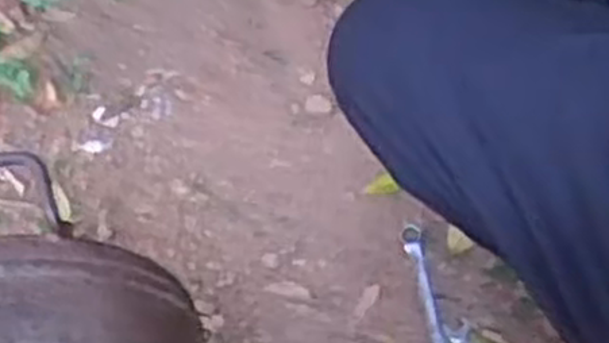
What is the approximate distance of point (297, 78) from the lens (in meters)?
1.002

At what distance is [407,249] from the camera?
0.876 meters

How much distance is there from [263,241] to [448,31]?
381mm

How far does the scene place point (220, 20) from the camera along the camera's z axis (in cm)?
105.0

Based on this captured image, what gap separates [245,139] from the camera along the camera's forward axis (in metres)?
0.973

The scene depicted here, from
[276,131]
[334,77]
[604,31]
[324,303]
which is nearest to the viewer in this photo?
[604,31]

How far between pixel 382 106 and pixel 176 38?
1.604 feet

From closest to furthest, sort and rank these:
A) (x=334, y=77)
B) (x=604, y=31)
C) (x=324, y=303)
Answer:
(x=604, y=31)
(x=334, y=77)
(x=324, y=303)

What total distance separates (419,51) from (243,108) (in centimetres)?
43.2

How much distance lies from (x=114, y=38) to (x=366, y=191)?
1.060 feet

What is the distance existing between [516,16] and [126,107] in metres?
0.526

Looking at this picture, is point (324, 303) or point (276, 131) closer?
point (324, 303)

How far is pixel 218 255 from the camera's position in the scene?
90.8 cm

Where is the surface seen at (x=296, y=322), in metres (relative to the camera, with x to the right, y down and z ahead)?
(-0.006, 0.126, 0.857)

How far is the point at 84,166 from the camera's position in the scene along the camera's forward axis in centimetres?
97.2

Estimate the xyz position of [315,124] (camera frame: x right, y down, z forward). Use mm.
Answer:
(11, -45, 967)

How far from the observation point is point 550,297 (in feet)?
1.847

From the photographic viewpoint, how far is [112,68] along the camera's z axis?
1029 millimetres

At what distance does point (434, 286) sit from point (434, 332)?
0.046 meters

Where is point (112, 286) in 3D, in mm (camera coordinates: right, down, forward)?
(-109, 66, 598)

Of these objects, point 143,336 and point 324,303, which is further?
point 324,303

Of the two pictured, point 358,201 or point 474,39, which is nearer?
point 474,39

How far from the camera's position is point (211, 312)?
877mm
